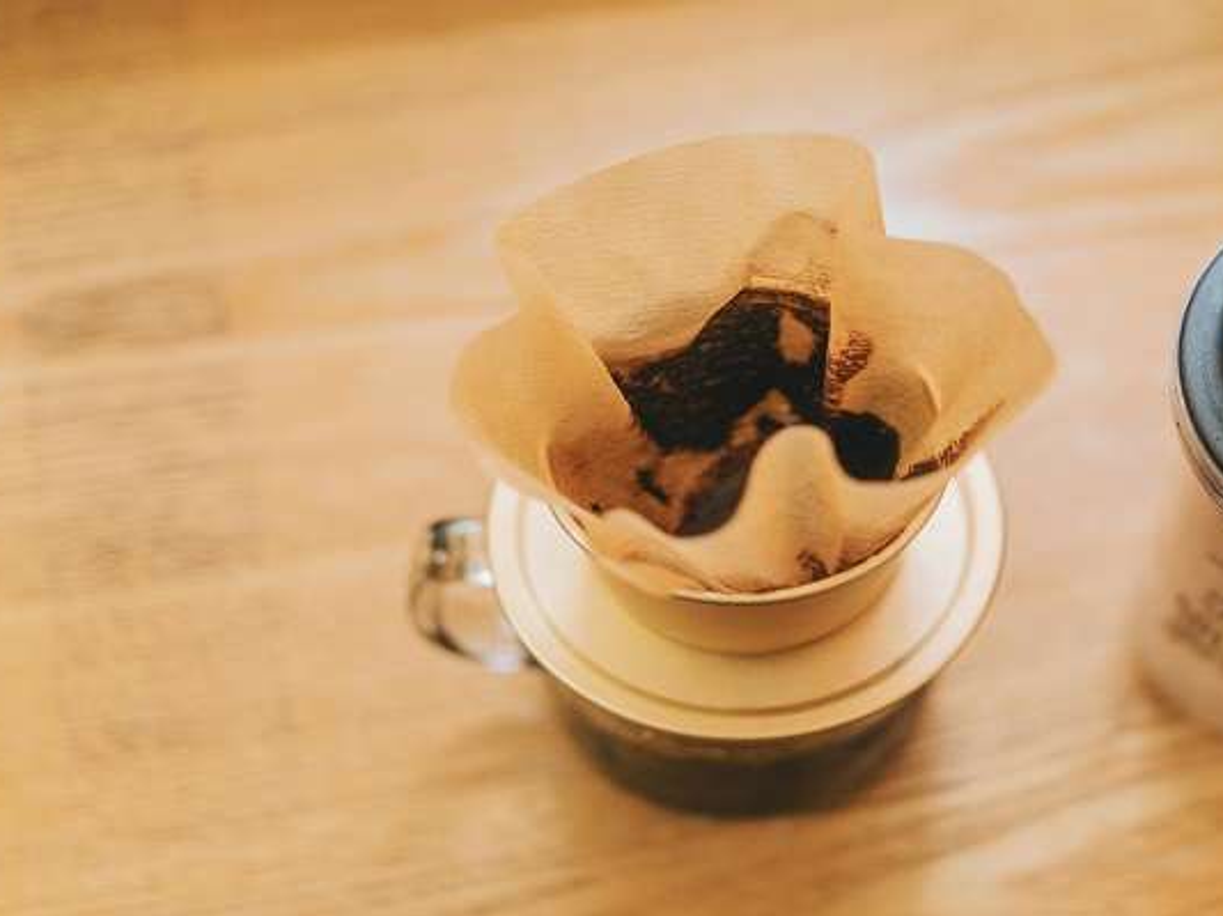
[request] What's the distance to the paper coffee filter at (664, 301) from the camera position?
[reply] 0.509 m or so.
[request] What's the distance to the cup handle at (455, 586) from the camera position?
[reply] 0.584 m or so.
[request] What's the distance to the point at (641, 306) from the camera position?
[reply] 0.508 m or so.
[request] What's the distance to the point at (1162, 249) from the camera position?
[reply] 0.653 m or so.
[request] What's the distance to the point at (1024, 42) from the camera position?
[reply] 0.694 m or so.
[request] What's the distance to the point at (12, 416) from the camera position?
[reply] 0.628 m or so.
